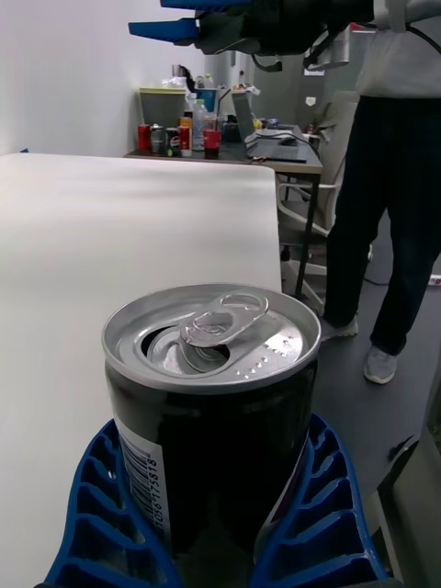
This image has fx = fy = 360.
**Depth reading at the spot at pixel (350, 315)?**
163.8 centimetres

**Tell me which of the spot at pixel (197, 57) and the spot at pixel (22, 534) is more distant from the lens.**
The spot at pixel (197, 57)

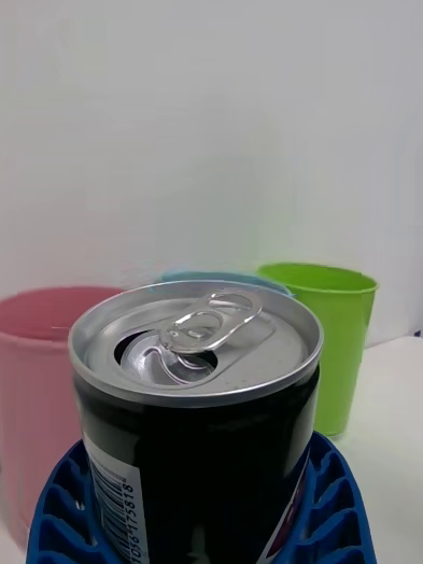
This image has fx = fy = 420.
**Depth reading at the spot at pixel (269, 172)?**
61.9 centimetres

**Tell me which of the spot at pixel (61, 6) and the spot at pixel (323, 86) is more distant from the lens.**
The spot at pixel (323, 86)

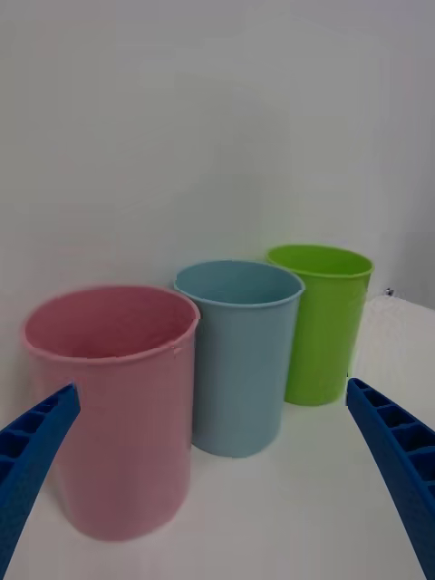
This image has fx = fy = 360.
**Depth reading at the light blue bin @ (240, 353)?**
40.7 centimetres

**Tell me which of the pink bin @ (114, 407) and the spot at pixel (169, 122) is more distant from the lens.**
The spot at pixel (169, 122)

